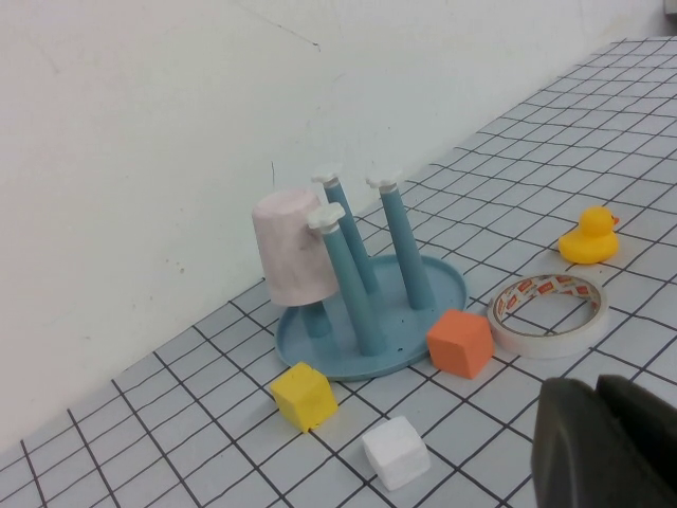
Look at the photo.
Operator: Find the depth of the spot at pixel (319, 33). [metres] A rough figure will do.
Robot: ~0.74 metres
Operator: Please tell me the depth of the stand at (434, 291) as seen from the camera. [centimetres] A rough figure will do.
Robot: ~62 centimetres
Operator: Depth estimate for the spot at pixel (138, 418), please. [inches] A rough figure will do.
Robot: ~24 inches
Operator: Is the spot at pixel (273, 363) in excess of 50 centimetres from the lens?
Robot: Yes
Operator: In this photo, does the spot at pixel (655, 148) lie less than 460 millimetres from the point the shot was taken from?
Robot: No
